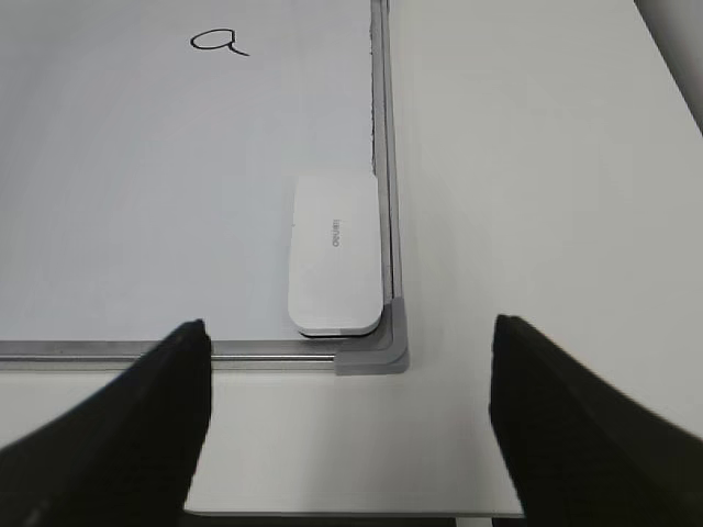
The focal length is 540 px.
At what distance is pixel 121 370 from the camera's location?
347 millimetres

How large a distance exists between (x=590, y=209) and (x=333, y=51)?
0.28 metres

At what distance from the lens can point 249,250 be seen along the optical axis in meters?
0.39

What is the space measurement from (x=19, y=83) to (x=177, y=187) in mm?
222

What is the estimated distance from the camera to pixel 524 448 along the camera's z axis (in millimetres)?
100

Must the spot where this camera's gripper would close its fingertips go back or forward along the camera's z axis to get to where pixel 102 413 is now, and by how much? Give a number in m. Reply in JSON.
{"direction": "back", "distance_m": 0.039}

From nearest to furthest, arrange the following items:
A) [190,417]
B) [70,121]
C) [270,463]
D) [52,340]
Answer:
[190,417]
[270,463]
[52,340]
[70,121]

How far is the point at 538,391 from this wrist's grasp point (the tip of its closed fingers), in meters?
0.04

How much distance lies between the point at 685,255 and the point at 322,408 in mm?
275

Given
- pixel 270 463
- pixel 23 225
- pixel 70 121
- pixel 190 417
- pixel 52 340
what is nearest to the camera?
pixel 190 417

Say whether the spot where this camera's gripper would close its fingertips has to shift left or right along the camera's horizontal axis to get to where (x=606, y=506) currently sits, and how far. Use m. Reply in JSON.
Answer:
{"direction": "right", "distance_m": 0.034}

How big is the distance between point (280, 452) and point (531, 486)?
245 millimetres

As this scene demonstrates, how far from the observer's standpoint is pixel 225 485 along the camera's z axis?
0.31 meters

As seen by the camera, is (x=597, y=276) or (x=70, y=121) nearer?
(x=597, y=276)

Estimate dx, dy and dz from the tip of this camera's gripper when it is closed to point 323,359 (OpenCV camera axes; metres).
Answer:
(-0.018, 0.047, 0.215)

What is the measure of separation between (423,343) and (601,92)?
0.30m

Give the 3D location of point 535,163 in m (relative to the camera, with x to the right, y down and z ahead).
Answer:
(0.148, -0.066, 0.441)

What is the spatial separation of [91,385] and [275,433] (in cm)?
12.2

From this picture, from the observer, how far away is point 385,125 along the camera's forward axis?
1.532 feet

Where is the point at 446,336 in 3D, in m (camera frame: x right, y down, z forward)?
(0.061, 0.061, 0.355)

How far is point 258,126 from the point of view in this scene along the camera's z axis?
0.47m

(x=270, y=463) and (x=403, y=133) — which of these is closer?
(x=270, y=463)

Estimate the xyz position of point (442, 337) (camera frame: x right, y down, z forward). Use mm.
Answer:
(58, 62, 355)

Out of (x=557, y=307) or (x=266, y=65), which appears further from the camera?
(x=266, y=65)

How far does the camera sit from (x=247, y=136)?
18.26 inches

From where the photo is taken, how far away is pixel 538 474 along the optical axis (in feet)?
0.31

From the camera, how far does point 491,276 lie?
1.249 feet
